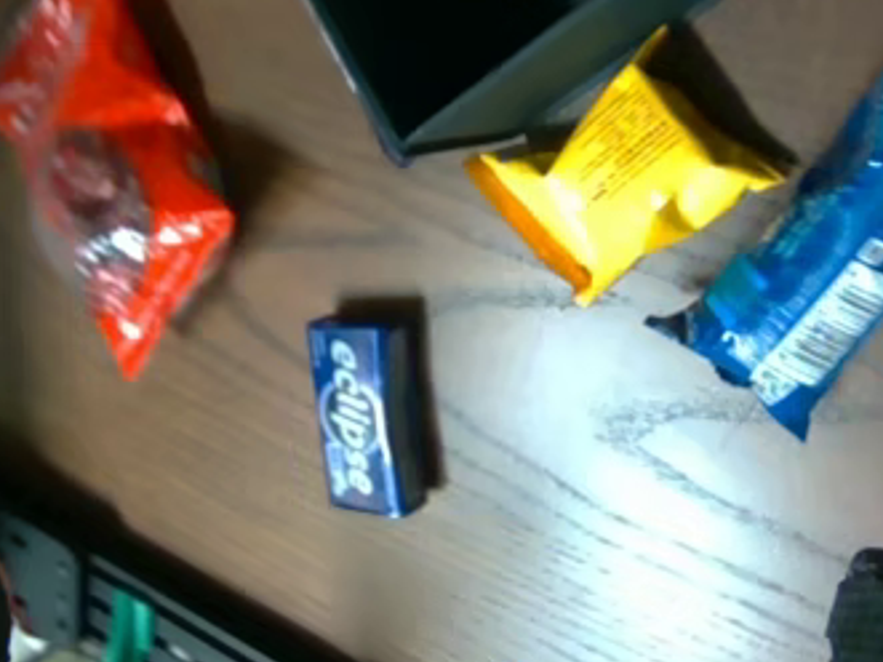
To set a block down between the small yellow packet at (604, 201) and the red packet at (76, 97) in the image, which side of the small yellow packet at (604, 201) should it go on, left or right?
left

In standard image coordinates, is the x value of the red packet at (76, 97) greater than half the image width?
no

To look directly at the small yellow packet at (604, 201), should a person facing the camera head-on turn right or left?
left

If each object's y is its pixel distance from the top edge of the image, which is nearer zero, the red packet at (76, 97) or the small yellow packet at (604, 201)?
the red packet

